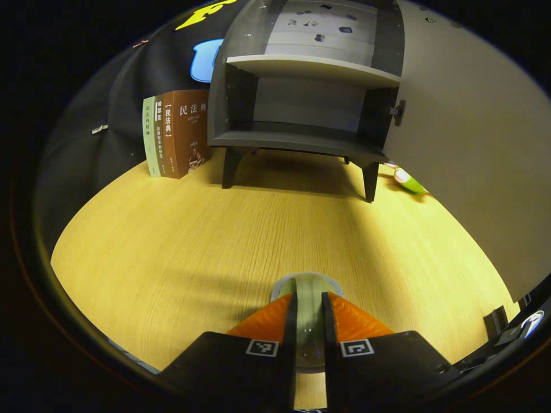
Operator: Give me the range from the camera to the spot at (309, 295).
A. 124 mm
B. 259 mm
C. 539 mm
Robot: A.
Operator: Is the spot at (334, 248) farther from the camera than the spot at (191, 304), or is it the other way around?
A. the spot at (334, 248)
B. the spot at (191, 304)
Robot: A.
Operator: the depth at the spot at (213, 183)?
A. 131 mm
B. 423 mm
C. 758 mm
D. 236 mm
Robot: B.
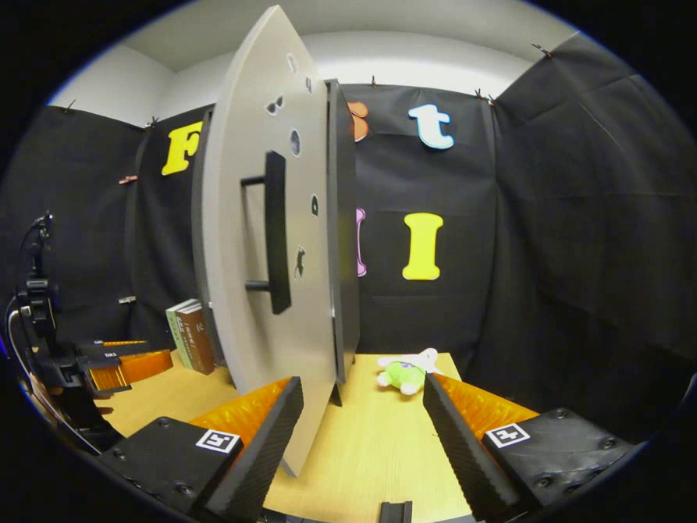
Operator: Give me the range from the camera to the spot at (314, 339).
A. 793 mm
B. 1720 mm
C. 3730 mm
D. 366 mm
Robot: D.
Operator: Is the spot at (289, 357) farther from the camera than the spot at (411, 332), or is it the other way around?
A. the spot at (289, 357)
B. the spot at (411, 332)
Robot: B.
Operator: the depth at the spot at (384, 285)?
A. 3549 mm
B. 1820 mm
C. 933 mm
D. 6923 mm
Robot: C.
